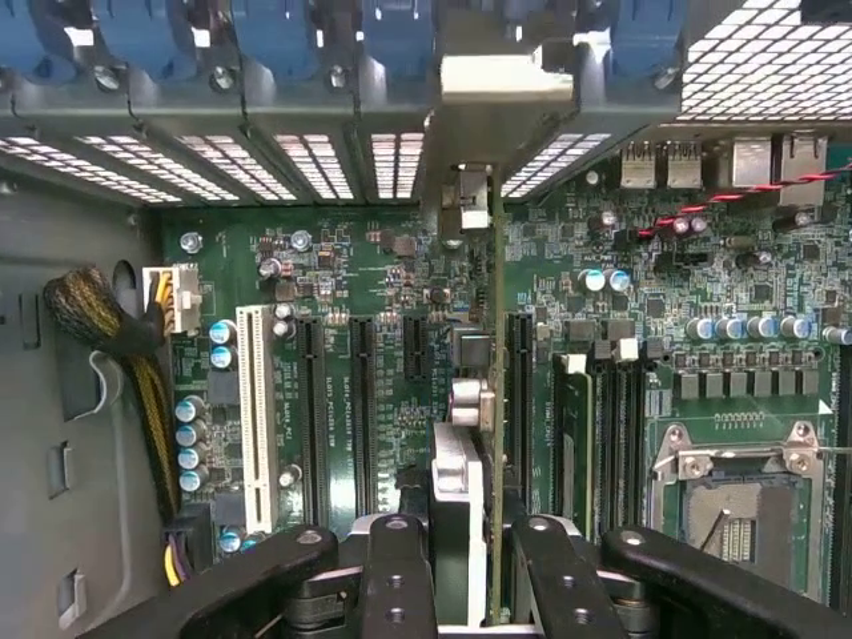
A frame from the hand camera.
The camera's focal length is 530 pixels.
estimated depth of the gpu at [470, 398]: 5 inches.
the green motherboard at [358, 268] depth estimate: 8 inches.
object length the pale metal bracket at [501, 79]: 1 inch.
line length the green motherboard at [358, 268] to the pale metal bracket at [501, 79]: 5 inches.
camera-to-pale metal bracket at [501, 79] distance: 4 inches.
